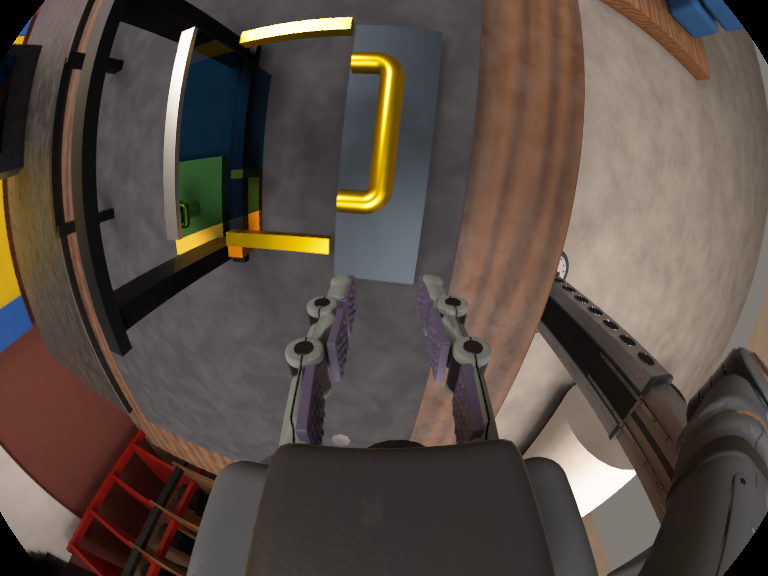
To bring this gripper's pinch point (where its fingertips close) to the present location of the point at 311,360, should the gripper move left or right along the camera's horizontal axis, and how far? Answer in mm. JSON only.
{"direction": "left", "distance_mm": 27}

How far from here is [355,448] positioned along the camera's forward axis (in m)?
0.028

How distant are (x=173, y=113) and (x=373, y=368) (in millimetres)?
395

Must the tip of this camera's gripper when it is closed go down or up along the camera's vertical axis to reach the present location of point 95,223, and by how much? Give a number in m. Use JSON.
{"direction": "up", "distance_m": 0.052}

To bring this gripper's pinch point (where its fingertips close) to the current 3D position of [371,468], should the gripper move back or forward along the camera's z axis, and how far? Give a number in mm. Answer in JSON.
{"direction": "back", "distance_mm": 115}

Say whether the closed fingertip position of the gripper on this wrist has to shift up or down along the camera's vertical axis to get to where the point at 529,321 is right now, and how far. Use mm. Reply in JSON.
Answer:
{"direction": "down", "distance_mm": 42}

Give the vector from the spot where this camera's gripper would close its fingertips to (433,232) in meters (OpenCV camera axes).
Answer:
(0.058, -0.078, 0.175)

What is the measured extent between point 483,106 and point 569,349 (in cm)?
77.3

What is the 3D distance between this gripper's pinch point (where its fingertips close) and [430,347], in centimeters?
3.2

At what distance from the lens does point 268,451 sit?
0.540 metres

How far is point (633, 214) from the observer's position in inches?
41.28

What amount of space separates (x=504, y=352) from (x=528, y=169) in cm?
28.3

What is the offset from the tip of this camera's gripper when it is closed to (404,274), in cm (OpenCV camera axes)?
(2.3, -2.8, 18.7)

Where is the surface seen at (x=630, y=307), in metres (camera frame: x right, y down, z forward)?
(1.689, 0.134, 1.283)

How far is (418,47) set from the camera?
21.5 centimetres

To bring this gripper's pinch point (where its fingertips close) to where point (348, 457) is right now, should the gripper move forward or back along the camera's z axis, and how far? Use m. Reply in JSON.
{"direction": "back", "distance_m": 0.113}

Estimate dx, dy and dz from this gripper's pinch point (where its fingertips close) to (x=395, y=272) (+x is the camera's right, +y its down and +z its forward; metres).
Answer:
(0.012, -0.030, 0.187)

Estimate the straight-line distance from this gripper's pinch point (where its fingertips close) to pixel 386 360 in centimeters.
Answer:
27.3

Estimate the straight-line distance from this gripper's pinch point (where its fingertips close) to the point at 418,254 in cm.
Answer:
19.8

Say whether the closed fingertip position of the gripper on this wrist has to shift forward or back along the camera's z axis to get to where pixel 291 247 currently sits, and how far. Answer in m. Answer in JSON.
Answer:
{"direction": "forward", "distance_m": 0.062}
